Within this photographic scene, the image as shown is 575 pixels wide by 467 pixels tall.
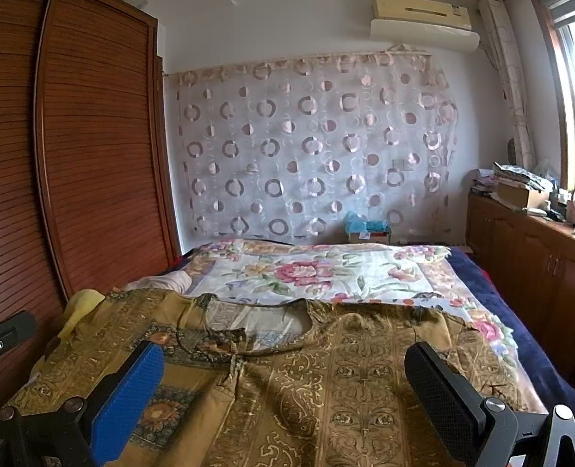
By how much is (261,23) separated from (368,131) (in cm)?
125.9

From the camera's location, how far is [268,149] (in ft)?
7.084

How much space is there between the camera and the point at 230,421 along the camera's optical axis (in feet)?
0.786

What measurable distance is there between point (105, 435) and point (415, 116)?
2.322 m

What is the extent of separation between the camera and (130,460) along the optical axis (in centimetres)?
17.5

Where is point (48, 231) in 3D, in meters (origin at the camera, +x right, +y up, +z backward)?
(-0.770, 0.032, -0.699)

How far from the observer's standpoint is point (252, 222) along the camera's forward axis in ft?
7.604

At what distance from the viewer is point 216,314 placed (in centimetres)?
45.4

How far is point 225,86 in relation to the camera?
2.075 metres

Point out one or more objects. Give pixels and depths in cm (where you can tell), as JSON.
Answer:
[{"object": "wooden cabinet", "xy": [559, 264]}, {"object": "floral sheet", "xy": [319, 271], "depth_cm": 126.8}]

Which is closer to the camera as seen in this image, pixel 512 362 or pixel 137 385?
pixel 137 385

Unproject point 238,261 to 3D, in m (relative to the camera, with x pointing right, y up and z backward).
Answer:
(-0.242, -0.138, -1.400)

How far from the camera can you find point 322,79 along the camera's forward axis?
77.07 inches

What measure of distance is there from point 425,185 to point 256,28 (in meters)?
1.843

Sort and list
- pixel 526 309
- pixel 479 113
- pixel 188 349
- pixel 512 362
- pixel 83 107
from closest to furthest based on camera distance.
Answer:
pixel 188 349
pixel 512 362
pixel 83 107
pixel 526 309
pixel 479 113

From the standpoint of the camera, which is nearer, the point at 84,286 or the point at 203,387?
the point at 203,387

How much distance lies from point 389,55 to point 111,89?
1.896 meters

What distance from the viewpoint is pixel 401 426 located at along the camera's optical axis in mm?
212
